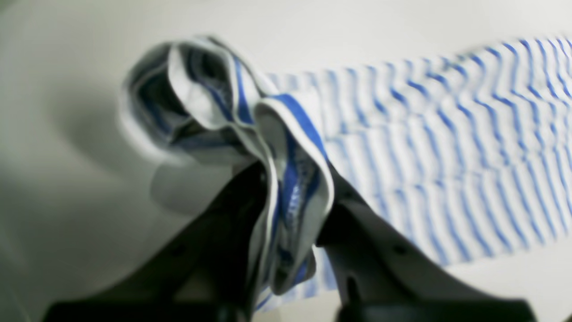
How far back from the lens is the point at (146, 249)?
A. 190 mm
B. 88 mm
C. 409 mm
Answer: A
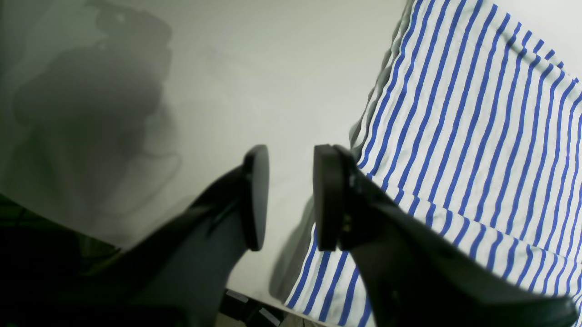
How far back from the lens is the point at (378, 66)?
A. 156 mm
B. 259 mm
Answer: B
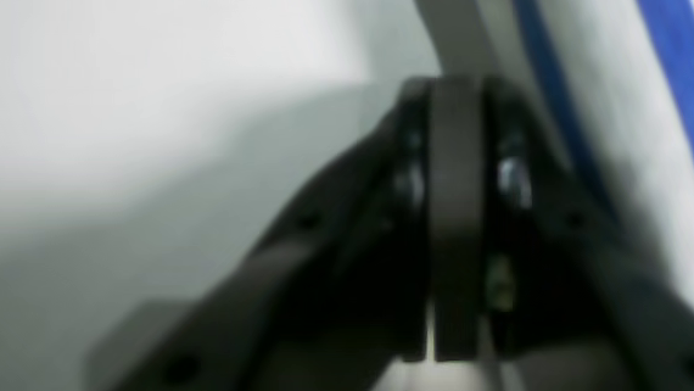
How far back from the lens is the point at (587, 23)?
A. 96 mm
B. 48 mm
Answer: A
